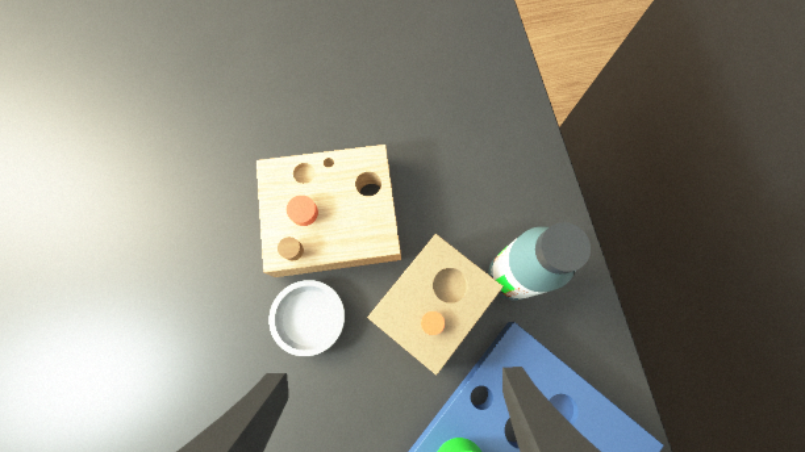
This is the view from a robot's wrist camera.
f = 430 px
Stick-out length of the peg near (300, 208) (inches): 0.5
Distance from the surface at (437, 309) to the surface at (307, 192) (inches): 5.9
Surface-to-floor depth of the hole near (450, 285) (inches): 0.3
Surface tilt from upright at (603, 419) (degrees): 90
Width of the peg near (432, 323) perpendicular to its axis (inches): 0.7
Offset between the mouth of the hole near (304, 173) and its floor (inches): 0.3
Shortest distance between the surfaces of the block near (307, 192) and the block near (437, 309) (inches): 0.6
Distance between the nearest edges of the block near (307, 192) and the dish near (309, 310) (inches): 0.3
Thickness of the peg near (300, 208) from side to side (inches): 0.9
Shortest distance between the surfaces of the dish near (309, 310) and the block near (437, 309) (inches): 0.9
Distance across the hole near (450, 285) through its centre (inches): 1.1
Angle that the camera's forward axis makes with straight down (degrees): 14
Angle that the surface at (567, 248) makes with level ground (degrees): 0
